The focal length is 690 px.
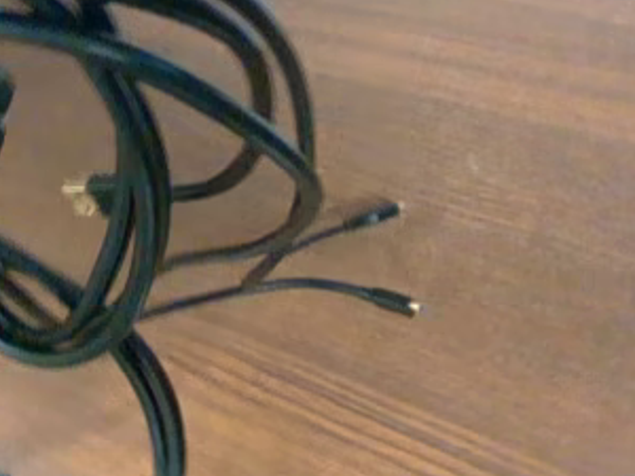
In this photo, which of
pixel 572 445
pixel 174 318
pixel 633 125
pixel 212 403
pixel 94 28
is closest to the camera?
pixel 94 28

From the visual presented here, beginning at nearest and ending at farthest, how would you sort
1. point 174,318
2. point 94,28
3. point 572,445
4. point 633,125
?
point 94,28 → point 572,445 → point 174,318 → point 633,125

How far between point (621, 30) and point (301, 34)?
0.829ft

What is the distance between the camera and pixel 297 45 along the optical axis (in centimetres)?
58.7

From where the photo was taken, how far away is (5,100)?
0.16 m

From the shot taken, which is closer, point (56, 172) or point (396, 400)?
point (396, 400)

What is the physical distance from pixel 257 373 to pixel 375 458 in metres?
0.09

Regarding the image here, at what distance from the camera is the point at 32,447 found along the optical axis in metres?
0.43

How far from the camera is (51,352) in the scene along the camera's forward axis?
0.18 m

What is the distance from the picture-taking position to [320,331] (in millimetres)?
452

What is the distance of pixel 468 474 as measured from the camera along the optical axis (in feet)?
1.31

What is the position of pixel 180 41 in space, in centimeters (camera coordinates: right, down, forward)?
(-12.0, -17.1, 60.3)

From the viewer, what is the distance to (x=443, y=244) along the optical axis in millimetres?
477

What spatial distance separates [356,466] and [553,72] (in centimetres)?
33.6

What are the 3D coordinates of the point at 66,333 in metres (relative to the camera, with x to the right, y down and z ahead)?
(-0.066, 0.025, 0.175)

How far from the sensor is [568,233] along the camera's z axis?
1.555ft

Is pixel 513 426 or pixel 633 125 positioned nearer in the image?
pixel 513 426

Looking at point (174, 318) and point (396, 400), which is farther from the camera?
point (174, 318)

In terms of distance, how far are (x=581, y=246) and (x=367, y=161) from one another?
0.16 metres

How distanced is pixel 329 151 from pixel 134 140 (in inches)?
15.43

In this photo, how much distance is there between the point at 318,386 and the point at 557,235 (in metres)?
0.19

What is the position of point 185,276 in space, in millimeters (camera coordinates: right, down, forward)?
(-95, 27, 483)

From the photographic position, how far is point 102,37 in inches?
5.09
